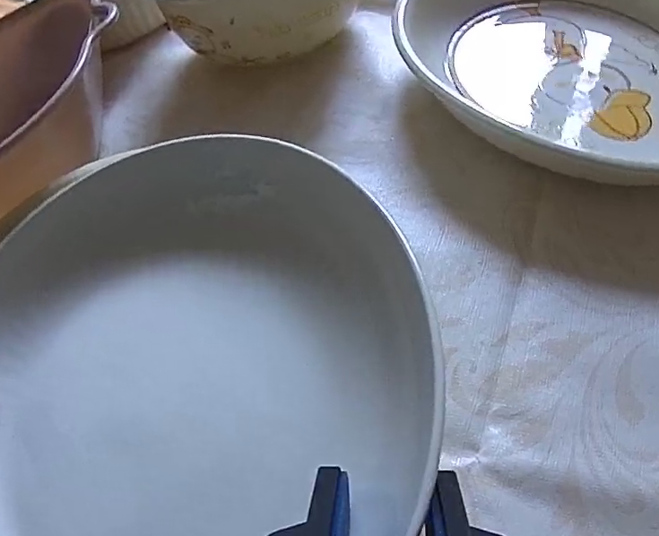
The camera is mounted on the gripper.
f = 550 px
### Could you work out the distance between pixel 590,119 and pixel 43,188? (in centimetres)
~23.0cm.

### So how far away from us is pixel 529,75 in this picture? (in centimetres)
~22.8cm.

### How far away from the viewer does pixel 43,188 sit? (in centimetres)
~20.7cm.

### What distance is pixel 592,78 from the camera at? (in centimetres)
~22.4cm.

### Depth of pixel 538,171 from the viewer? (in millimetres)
~198mm.

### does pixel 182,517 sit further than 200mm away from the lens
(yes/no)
No.

